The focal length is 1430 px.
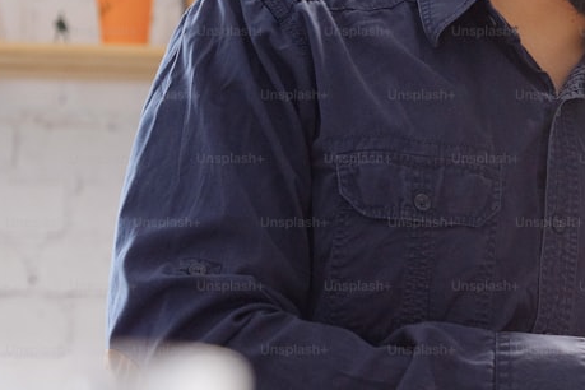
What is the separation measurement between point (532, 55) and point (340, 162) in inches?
11.2

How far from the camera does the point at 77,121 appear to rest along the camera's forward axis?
295 cm

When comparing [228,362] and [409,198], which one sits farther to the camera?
[409,198]

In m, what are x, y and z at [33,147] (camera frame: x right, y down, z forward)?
(-0.52, -0.10, 2.93)

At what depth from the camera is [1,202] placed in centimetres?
289

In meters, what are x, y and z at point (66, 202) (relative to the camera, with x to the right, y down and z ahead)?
(-0.46, 0.01, 2.92)

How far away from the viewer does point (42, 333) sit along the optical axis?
287 cm

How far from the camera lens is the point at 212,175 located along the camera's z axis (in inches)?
51.7

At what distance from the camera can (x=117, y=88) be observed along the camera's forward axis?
2961 mm

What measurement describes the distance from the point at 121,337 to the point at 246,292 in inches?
4.9

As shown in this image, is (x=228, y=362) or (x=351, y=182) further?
(x=351, y=182)

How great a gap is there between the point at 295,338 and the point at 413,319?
206mm

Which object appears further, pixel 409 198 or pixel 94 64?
pixel 94 64

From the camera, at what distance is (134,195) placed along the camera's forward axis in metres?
1.36

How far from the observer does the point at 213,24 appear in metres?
1.43

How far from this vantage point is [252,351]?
1.19 meters

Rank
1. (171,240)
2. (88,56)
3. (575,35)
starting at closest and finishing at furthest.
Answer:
1. (171,240)
2. (575,35)
3. (88,56)

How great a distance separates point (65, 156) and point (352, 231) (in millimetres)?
1648

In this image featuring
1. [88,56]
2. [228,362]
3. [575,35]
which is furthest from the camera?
[88,56]

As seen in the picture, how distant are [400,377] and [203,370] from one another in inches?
34.0

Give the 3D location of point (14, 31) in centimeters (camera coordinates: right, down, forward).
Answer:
(-56, -33, 295)

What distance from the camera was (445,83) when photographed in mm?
1450

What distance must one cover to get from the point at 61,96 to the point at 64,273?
364mm
